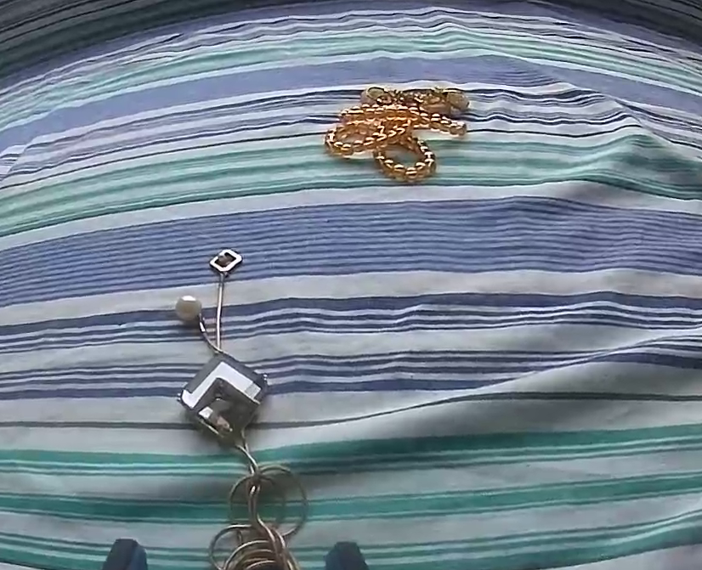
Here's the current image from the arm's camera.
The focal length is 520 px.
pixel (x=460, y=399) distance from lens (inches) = 7
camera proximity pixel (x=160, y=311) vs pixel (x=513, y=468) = pixel (x=513, y=468)
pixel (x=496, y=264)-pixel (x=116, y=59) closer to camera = pixel (x=496, y=264)
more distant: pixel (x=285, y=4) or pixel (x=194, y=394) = pixel (x=285, y=4)
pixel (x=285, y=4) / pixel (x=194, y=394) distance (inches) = 21
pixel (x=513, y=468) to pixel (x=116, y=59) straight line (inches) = 21
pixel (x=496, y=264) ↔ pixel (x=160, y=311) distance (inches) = 6
